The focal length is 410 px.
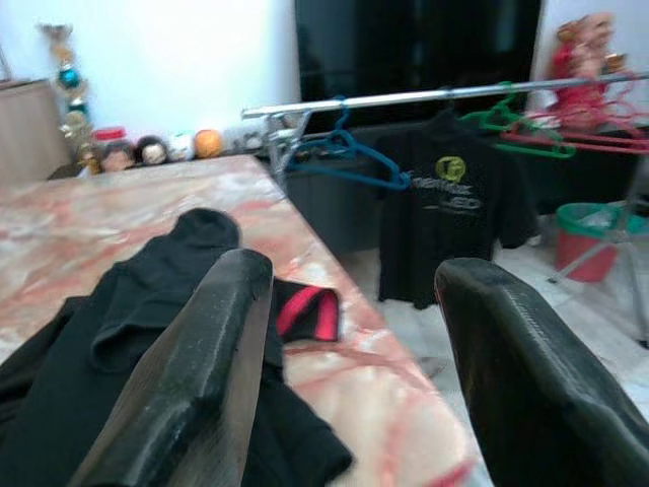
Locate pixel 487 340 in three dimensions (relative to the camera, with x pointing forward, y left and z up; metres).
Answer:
(0.074, -0.028, -0.017)

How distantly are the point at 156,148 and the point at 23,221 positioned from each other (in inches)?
33.01

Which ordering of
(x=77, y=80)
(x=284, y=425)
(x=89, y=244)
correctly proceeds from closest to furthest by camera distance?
(x=284, y=425) < (x=89, y=244) < (x=77, y=80)

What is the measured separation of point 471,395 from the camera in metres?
0.084

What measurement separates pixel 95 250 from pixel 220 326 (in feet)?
1.867

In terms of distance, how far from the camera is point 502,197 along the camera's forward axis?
98.7cm

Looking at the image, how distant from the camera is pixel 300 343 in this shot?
0.358m

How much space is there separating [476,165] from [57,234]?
87.0 centimetres

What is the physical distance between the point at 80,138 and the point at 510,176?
131.7 cm

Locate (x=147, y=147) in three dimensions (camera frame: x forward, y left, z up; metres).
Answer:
(1.430, 0.639, 0.334)

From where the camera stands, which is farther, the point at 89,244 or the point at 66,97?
the point at 66,97

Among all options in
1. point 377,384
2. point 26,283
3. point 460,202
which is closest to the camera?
point 377,384

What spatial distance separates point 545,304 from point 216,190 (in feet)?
2.392

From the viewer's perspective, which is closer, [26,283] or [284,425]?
[284,425]

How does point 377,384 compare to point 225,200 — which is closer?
point 377,384

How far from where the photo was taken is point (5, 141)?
0.994 m

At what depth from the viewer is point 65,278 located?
1.595ft

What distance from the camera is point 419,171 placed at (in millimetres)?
1089

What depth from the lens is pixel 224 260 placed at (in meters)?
0.095

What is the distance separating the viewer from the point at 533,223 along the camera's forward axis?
0.972 m

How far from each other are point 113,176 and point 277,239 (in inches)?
21.35

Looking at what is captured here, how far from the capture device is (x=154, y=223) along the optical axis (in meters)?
0.621

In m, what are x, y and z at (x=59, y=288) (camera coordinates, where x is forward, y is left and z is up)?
(0.465, 0.308, -0.051)
